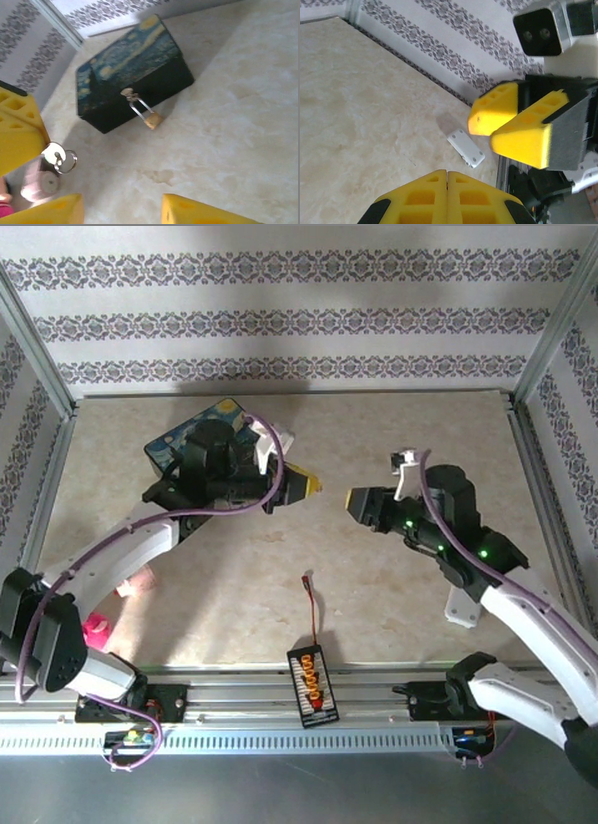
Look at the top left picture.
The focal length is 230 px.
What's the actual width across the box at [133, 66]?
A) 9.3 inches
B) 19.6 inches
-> A
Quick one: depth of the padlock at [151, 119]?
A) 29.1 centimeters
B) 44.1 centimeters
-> B
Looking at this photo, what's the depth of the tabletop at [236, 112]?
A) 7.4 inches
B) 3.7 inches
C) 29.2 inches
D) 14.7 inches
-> D
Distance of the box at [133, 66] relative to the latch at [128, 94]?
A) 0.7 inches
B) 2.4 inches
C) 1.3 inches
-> B
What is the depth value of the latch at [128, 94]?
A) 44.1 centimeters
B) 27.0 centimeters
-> A
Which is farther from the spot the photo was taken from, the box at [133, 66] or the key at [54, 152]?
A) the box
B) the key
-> A
